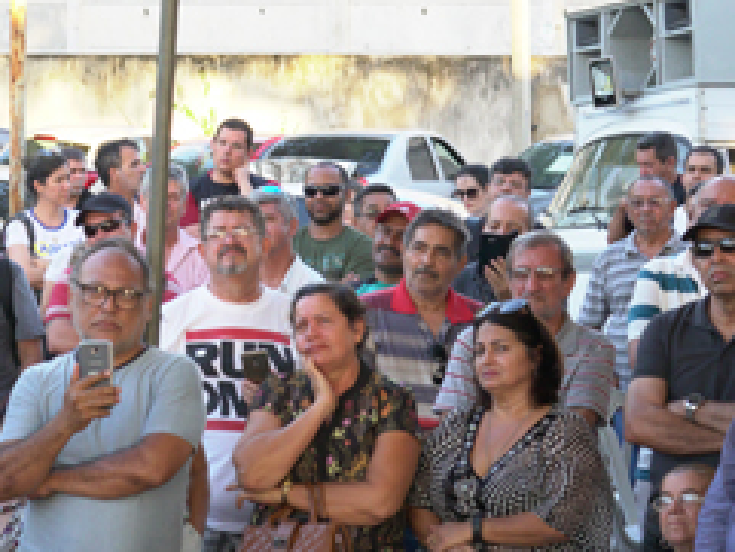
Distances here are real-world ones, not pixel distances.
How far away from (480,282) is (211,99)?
86.1 feet

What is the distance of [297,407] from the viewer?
6073mm

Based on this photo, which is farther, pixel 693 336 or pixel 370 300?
pixel 370 300

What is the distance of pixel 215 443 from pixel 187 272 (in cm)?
229

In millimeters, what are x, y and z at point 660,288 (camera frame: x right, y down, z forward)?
(1136, 46, 7821)

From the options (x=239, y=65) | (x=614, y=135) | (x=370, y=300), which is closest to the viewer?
(x=370, y=300)

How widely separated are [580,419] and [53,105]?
31.4 metres

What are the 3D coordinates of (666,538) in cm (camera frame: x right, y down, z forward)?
(86, 76, 583)

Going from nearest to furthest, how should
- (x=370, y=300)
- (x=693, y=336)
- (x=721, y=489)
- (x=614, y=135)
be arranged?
(x=721, y=489), (x=693, y=336), (x=370, y=300), (x=614, y=135)

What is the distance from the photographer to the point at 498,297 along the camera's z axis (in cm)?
969

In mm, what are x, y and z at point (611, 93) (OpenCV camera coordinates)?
(2027, -1539, 16673)

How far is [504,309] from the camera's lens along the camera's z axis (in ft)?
19.9

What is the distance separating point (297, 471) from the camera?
597cm

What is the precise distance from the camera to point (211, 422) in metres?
6.72

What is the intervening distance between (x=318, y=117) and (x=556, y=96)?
430cm

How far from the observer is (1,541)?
22.0ft

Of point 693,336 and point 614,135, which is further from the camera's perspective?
point 614,135

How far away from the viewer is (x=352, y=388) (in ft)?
19.9

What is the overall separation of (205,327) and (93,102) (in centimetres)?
2994

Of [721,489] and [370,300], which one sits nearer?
[721,489]

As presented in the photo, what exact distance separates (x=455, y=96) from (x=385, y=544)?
30577 mm

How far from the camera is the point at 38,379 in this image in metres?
5.70

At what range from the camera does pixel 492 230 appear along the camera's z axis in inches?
392
